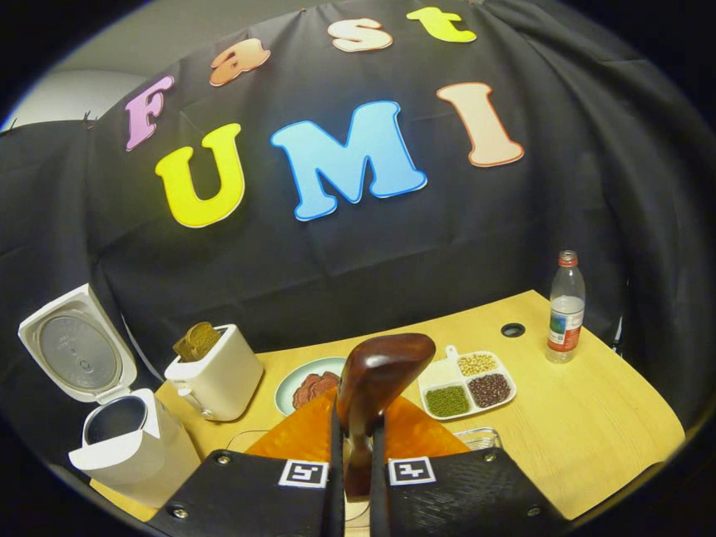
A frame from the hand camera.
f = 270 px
Operator: Work out which of pixel column 259, row 83 and the white toaster at pixel column 218, row 376 is closer to the camera.
Robot: the white toaster at pixel column 218, row 376
Operator: How far from the white toaster at pixel column 218, row 376 is pixel column 461, row 268? (Unit: centimeters)
Robot: around 63.2 cm
Operator: Of pixel column 209, row 280 and pixel column 386, row 473, is the latter farther from the camera?
Robot: no
Operator: what is distance of pixel column 397, row 448 to the camera
(Unit: centimeters)
Robot: around 8.0 cm
